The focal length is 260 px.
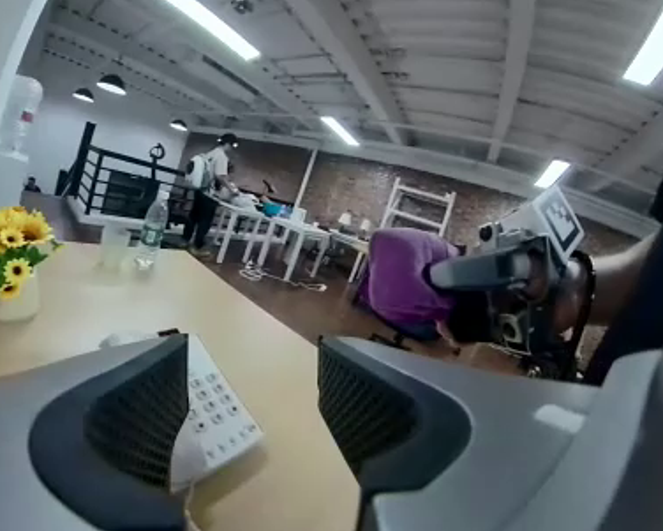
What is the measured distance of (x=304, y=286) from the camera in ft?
12.156

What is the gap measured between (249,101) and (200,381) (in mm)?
5280

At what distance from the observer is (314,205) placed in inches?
208.56

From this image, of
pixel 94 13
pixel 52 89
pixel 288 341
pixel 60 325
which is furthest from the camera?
pixel 52 89

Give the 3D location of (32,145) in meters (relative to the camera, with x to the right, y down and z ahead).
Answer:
(-5.292, -1.995, 2.503)

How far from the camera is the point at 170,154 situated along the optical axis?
4.403m

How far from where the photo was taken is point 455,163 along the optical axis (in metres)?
4.523

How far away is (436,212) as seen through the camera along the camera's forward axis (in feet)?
15.779

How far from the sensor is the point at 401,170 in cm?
486.7

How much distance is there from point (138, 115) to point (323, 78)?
3.910 metres

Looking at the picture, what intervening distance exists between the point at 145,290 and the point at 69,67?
19.476 ft

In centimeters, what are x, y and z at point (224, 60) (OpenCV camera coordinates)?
(-133.0, -283.5, 279.3)

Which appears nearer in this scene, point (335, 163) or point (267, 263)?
point (267, 263)

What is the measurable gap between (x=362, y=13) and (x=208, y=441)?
2970 mm

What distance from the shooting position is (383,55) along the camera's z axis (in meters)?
2.467

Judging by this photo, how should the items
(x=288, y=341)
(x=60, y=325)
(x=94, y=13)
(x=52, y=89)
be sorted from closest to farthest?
(x=60, y=325) < (x=288, y=341) < (x=94, y=13) < (x=52, y=89)

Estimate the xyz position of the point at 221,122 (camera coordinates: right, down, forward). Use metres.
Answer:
(-2.261, -3.080, 4.833)

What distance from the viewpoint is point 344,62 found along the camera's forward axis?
91.69 inches

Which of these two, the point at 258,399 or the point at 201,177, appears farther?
the point at 201,177

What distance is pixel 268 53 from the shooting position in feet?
9.389

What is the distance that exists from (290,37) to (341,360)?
3556 millimetres

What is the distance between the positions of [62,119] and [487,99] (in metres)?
6.860

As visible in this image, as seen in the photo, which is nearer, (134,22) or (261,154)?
(134,22)
